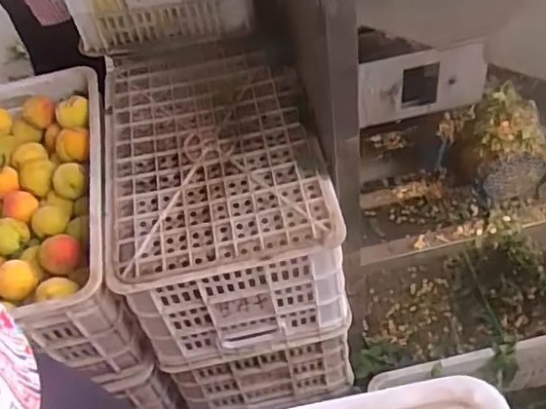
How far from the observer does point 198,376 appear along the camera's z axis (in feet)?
3.49

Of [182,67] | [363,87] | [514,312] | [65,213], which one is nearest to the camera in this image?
[363,87]

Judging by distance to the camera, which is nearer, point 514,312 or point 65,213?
point 65,213

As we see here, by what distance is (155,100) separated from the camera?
1.06 meters

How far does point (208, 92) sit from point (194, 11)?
154 mm

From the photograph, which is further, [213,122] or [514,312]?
[514,312]

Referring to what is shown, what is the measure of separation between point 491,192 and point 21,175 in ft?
2.84

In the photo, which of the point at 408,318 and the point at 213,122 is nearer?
the point at 213,122

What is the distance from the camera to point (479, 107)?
1.10m

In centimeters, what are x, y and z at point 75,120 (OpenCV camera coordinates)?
(-35.3, -15.1, 109.6)

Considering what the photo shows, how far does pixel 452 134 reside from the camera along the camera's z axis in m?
1.16

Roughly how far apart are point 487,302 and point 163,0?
104.2cm

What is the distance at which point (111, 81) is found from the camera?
110.2 cm

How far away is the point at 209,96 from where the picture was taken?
1.07 metres

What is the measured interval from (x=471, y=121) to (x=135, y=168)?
61.8 centimetres

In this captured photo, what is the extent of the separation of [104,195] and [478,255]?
105.5 cm

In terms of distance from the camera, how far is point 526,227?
1136 millimetres

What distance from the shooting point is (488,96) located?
110.4 centimetres

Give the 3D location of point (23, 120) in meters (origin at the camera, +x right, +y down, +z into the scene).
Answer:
(-0.458, -0.155, 1.131)

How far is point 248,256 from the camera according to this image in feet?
2.78

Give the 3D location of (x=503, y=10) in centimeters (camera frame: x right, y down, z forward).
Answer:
(33.1, -28.0, 85.6)

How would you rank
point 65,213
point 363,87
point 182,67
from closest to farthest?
point 363,87 → point 65,213 → point 182,67

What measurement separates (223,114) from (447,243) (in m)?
0.49
